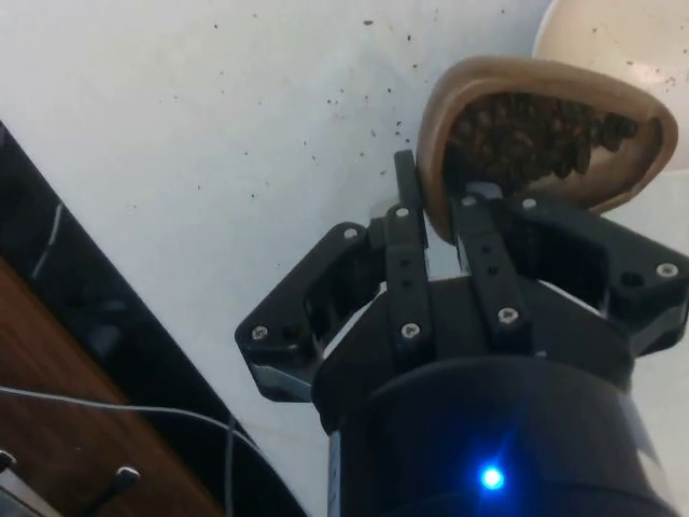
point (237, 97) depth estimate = 439 mm.
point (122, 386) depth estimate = 826 mm.
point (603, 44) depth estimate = 346 mm.
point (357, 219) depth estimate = 478 mm.
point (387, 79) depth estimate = 399 mm.
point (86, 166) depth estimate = 524 mm.
